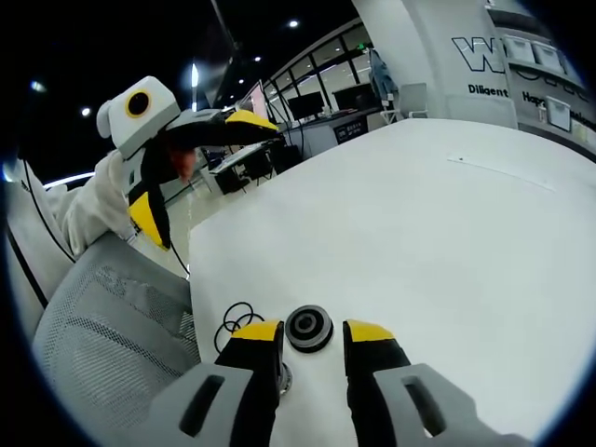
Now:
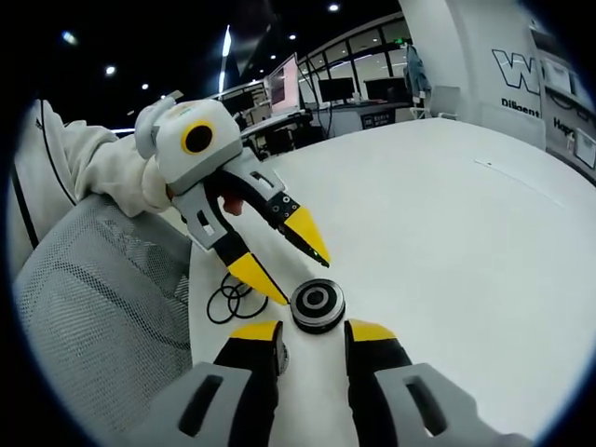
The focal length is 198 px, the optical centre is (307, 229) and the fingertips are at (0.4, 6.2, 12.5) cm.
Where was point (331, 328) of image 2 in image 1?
[323, 346]
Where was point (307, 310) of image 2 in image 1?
[300, 334]
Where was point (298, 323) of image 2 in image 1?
[293, 345]
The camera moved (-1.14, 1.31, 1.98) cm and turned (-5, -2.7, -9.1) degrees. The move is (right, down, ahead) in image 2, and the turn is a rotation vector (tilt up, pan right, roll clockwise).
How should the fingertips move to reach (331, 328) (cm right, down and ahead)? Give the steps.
Match in image 1: (323, 346)
Lens distortion: too large to triangulate
Depth ≈ 13.3 cm
Right of the camera ≈ 1.8 cm
Down from the camera ≈ 7.3 cm
Offset = (right, down, depth) − fingertips = (1.8, 7.3, 13.3) − (0.4, 6.2, 12.5) = (1.4, 1.1, 0.8) cm
Between the fingers? maybe
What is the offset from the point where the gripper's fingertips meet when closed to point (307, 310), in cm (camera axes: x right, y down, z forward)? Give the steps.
Match in image 1: (300, 334)
Lens distortion: too large to triangulate
Depth ≈ 13.6 cm
Right of the camera ≈ 0.0 cm
Down from the camera ≈ 5.9 cm
Offset = (right, down, depth) − fingertips = (0.0, 5.9, 13.6) − (0.4, 6.2, 12.5) = (-0.4, -0.3, 1.1) cm
Between the fingers? maybe
